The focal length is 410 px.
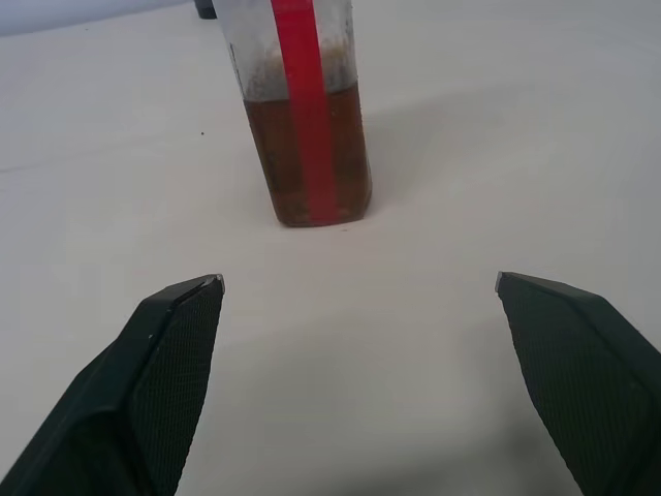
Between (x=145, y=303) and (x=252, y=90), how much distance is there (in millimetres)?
101

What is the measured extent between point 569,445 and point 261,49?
14.1 centimetres

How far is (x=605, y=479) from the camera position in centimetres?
6.5

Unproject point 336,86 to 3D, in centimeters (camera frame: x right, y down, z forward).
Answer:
(0.2, -6.1, 14.9)

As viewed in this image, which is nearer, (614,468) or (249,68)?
(614,468)

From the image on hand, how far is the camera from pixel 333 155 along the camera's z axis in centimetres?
16.3

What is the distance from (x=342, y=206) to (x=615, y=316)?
11.9 cm

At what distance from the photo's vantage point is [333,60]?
0.471 ft

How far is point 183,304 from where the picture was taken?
77 millimetres

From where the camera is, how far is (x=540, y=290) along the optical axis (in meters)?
0.083

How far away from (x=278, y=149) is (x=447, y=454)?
12.0cm

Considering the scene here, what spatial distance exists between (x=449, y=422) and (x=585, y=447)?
1.66 inches

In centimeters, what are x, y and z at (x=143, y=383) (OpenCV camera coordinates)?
(-2.8, 1.9, 6.1)

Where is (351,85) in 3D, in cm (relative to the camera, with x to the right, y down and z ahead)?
(0.7, -6.2, 15.2)

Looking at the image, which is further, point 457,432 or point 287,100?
point 287,100

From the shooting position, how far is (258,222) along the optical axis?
0.615 feet

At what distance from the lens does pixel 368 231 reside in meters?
0.175

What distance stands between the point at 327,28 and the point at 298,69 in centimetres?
1.7

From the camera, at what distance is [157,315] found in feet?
0.236

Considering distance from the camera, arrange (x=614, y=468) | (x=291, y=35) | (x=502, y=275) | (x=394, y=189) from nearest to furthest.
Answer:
(x=614, y=468) < (x=502, y=275) < (x=291, y=35) < (x=394, y=189)

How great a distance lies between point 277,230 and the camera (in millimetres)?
182

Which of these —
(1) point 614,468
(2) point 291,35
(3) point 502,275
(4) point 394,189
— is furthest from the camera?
(4) point 394,189

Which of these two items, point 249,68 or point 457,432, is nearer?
point 457,432
